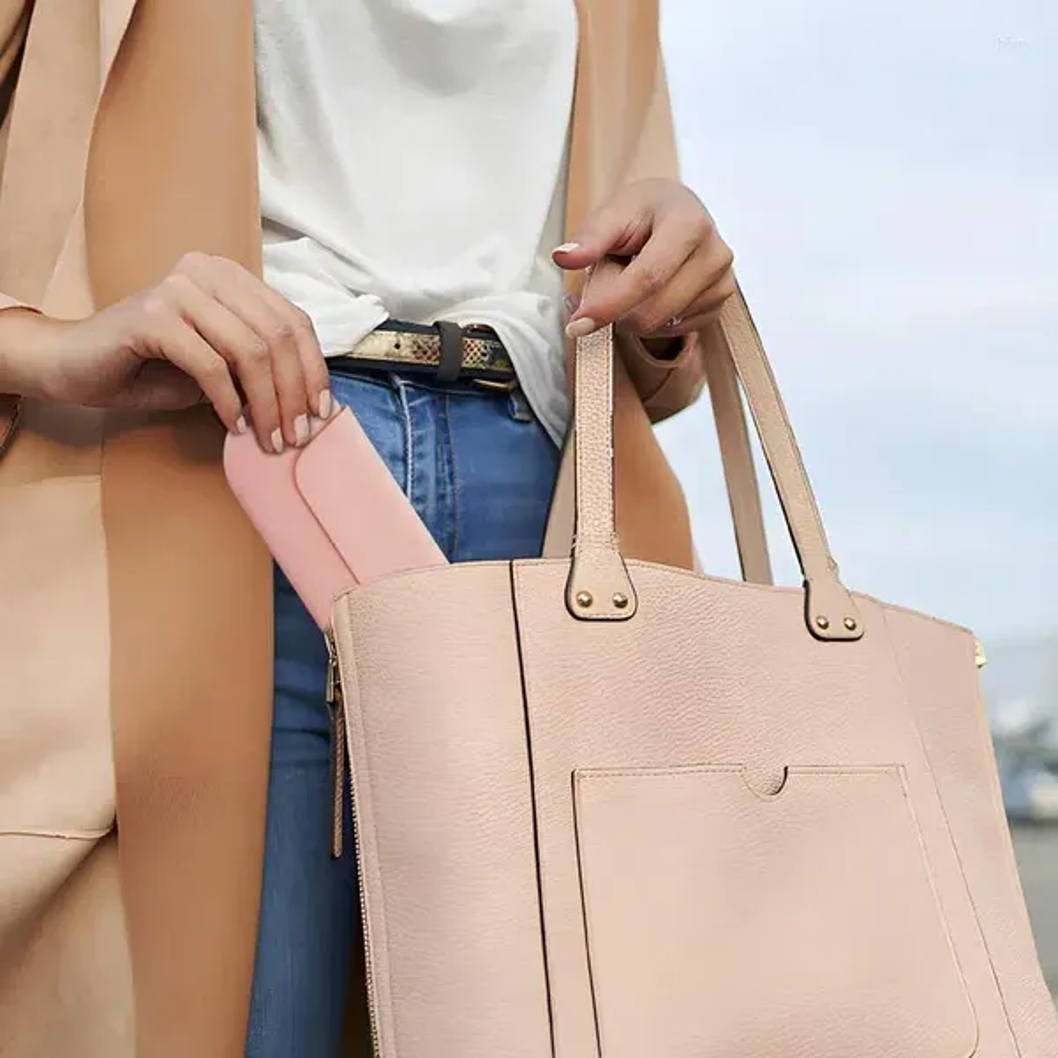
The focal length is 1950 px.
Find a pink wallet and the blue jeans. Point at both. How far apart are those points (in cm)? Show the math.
Pink wallet: pixel (328, 512), depth ≈ 109.3 cm
Blue jeans: pixel (469, 519), depth ≈ 122.6 cm
Difference across the image ≈ 7.5 cm
Depth difference = 122.6 - 109.3 = 13.3 cm
Distance = √(difference across the image² + depth difference²) = √(7.5² + 13.3²) = 15.3 cm
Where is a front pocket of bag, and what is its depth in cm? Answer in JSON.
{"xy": [766, 919], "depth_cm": 106.6}
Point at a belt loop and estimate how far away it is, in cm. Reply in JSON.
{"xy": [450, 350], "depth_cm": 121.1}
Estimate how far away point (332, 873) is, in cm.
121.1
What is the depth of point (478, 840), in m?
1.013
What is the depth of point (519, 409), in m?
1.268
